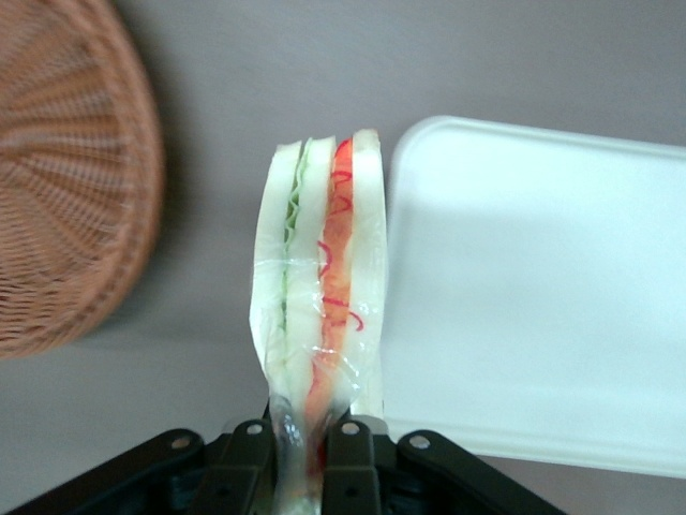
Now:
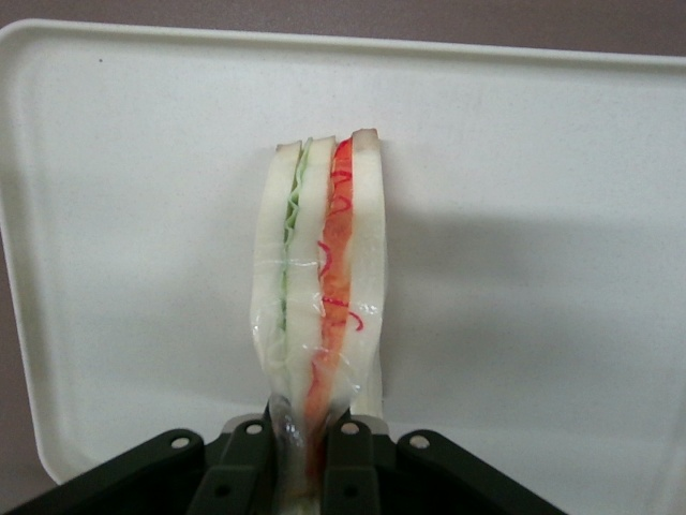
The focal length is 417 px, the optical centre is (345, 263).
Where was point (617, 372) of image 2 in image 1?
out of view
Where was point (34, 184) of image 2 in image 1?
[397, 216]
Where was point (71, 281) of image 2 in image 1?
[402, 285]
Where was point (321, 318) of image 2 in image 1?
moved
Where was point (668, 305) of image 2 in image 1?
out of view
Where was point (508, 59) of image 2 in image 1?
out of view
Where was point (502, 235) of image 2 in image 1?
out of view
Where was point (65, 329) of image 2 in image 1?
[387, 319]
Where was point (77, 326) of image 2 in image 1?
[397, 316]
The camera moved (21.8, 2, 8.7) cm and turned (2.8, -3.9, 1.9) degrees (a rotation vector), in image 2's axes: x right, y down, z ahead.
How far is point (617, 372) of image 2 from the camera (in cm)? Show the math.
Same point in image 1: out of view, so can't triangulate
Depth by eye ≈ 21.7 cm
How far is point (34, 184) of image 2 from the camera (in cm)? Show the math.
Same point in image 1: (397, 216)
Lens distortion: small
With the camera's turn undone = (397, 216) rotated by (-2.8, 3.9, -1.9) degrees = (425, 234)
Shift in x = 425 − 34 = 391 px
Pixels from centre = 425 − 345 = 80 px
Depth = (focal length × move right − pixels from centre × move ahead) ÷ shift = (417 × 21.8 − 80 × 8.7) ÷ 391 = (9090.6 − 696) ÷ 391 = 8394.6 ÷ 391 = 21.5 cm
